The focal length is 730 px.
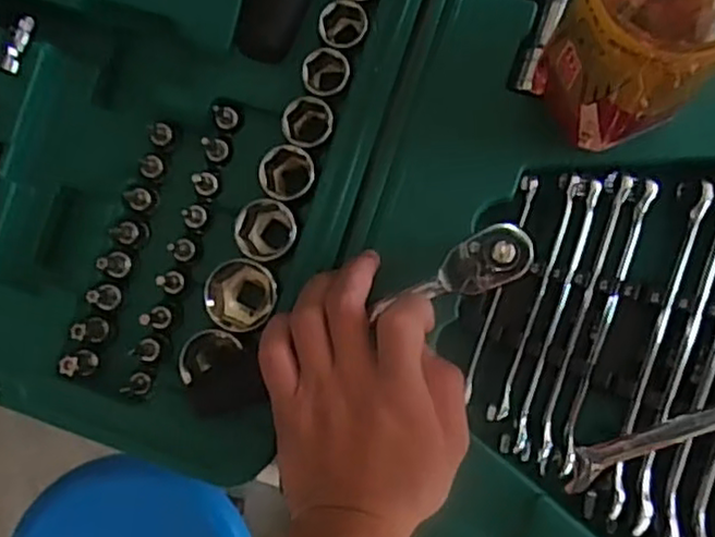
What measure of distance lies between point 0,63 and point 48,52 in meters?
0.029

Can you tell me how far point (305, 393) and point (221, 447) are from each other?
0.235ft

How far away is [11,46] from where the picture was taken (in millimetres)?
438

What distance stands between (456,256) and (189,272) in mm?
163

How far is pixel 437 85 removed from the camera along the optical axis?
0.406 meters

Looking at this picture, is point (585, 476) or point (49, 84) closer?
point (585, 476)

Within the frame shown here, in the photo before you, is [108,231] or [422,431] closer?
[422,431]

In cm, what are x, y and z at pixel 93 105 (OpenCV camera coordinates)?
(-16.5, -10.2, 45.7)

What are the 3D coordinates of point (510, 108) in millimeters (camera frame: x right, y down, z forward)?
(84, -88, 402)

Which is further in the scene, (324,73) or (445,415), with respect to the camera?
(324,73)

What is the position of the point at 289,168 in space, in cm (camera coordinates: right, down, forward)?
(-4.0, -6.0, 43.5)

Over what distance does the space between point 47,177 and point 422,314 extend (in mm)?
253

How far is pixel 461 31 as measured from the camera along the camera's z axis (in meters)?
0.406

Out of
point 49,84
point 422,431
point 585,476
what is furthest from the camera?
point 49,84

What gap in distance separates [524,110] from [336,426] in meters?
0.198

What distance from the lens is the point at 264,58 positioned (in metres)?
0.427

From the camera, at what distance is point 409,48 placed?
0.408m

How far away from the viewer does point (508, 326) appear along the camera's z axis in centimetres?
40.8

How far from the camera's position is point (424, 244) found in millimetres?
402

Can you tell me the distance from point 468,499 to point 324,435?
0.089 m

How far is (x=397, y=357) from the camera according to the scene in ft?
1.150

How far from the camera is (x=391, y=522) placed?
364 mm

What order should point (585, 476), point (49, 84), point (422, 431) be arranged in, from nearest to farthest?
1. point (422, 431)
2. point (585, 476)
3. point (49, 84)
